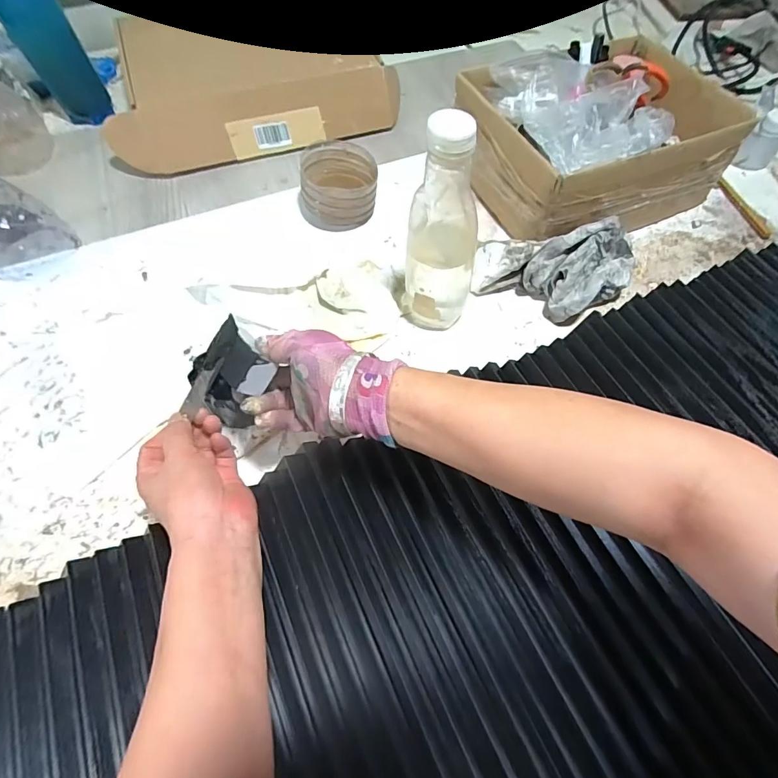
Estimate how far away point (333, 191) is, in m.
0.569
